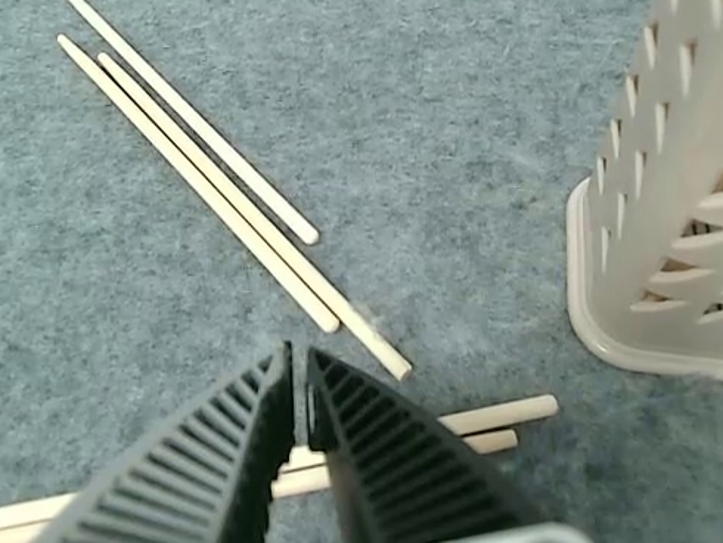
Q1. What depth would a depth sensor at the camera report for the spot at (673,505)? [cm] Digits only.
A1. 16.8

Q2. Pick the farther one: the spot at (703,537) or the spot at (509,241).
A2. spot at (509,241)

Q3. Please compare the spot at (332,21) and the spot at (416,346) and say which is nearer to the camera.
A3. spot at (416,346)

Q4. The spot at (527,354) is how far from the camera? [cm] Digits only.
A4. 19.0

Q5. I'm checking: the spot at (328,440) further than 8 cm from the camera?
A5. Yes.

Q6. Now find how far the spot at (527,354) is from the spot at (416,346). [cm] Digits only.
A6. 3.1

